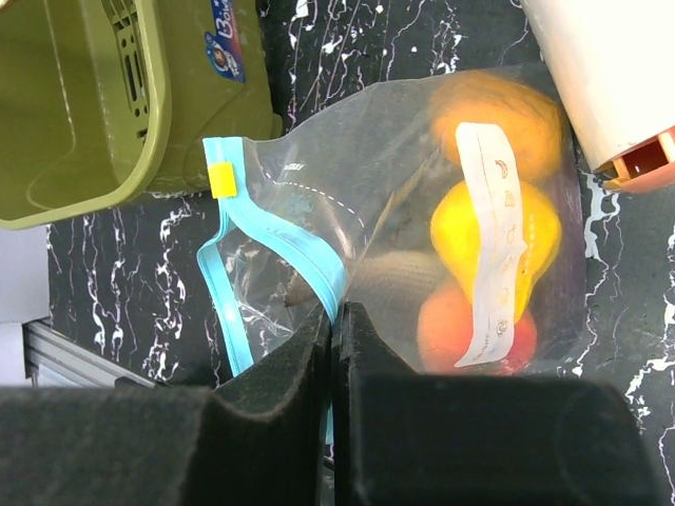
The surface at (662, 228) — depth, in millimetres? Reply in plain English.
308 mm, roughly.
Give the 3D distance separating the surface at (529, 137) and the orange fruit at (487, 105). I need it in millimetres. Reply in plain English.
Looks like 28 mm.
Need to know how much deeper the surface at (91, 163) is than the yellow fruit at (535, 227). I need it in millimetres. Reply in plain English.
298 mm behind.
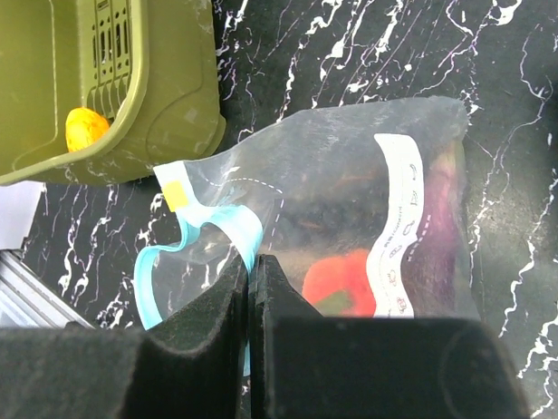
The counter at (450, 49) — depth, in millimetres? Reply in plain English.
378 mm, roughly.
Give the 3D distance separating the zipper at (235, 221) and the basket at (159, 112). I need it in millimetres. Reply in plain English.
Looks like 246 mm.
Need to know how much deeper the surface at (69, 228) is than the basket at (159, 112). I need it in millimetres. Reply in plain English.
233 mm behind.
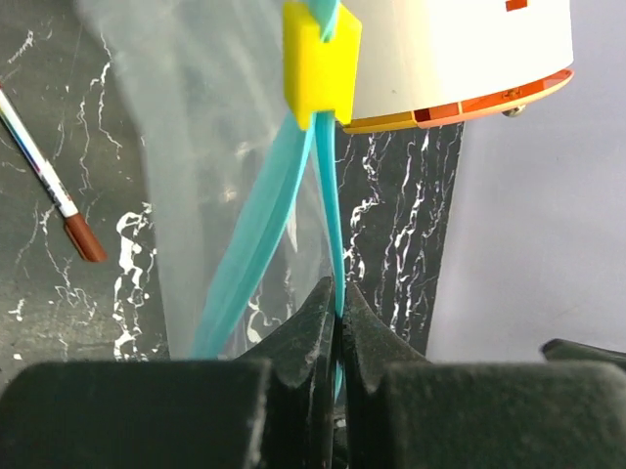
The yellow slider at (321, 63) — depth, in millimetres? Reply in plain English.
101 mm, roughly.
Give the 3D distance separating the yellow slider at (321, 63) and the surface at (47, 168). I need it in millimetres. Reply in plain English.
Looks like 284 mm.
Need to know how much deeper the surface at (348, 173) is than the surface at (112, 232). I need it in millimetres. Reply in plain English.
186 mm behind.
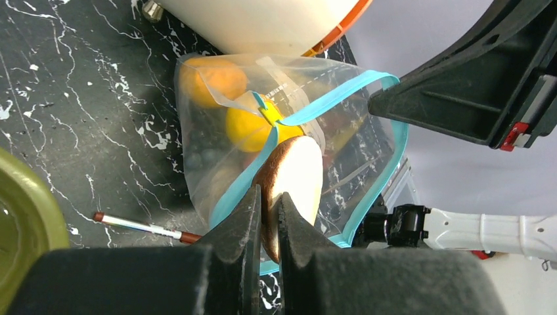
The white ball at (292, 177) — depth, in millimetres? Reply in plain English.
150 mm, roughly.
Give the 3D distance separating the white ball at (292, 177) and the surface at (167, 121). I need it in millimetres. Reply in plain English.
Looks like 270 mm.
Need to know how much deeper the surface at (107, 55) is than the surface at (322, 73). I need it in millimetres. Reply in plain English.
116 mm behind.
